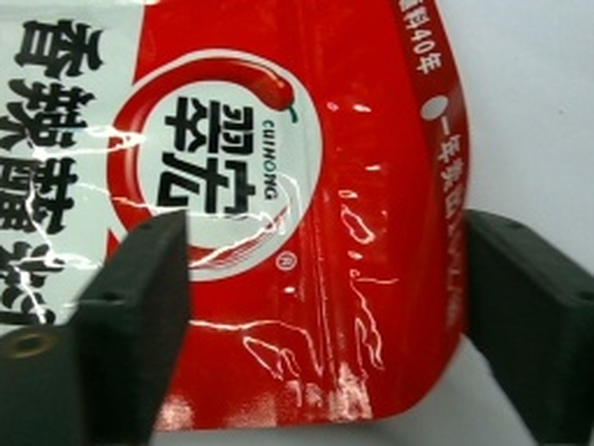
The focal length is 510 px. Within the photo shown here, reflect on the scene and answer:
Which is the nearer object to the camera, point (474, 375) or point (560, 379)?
point (560, 379)

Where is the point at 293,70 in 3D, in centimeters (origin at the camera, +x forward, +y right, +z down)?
(16.1, -0.1, -4.9)

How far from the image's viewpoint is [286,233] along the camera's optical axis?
5.14 inches

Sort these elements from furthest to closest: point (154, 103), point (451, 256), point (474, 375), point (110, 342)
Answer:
point (154, 103)
point (474, 375)
point (451, 256)
point (110, 342)

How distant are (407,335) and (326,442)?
0.03 meters

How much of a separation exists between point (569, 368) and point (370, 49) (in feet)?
0.38

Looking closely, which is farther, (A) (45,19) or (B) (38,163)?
(A) (45,19)

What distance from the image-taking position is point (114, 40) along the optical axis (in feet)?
0.56

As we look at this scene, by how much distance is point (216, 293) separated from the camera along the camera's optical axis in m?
0.12

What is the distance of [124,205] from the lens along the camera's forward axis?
5.42 inches

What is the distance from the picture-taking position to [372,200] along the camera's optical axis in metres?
0.13

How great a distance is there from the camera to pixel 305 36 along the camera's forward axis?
6.62 inches

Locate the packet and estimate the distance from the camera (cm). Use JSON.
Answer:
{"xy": [140, 168], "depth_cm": 14.4}

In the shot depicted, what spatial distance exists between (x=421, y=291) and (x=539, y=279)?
0.136 feet

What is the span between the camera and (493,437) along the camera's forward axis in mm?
121

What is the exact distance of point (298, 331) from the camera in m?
0.12

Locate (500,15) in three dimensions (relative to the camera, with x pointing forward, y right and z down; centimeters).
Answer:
(18.6, 7.5, -7.7)

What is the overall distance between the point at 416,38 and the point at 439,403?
0.348 ft
